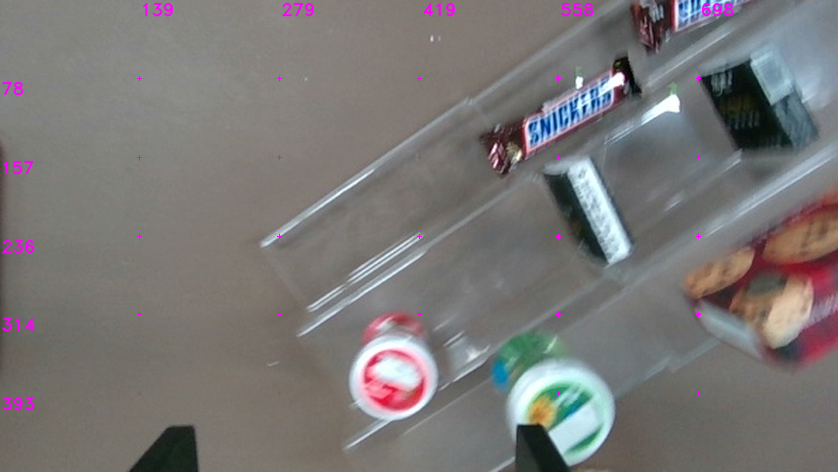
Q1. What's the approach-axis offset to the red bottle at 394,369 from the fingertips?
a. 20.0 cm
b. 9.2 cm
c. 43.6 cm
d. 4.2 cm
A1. a

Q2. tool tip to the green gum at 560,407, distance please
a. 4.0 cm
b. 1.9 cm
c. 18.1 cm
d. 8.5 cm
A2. c

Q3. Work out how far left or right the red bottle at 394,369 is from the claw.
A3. right by 0.9 cm

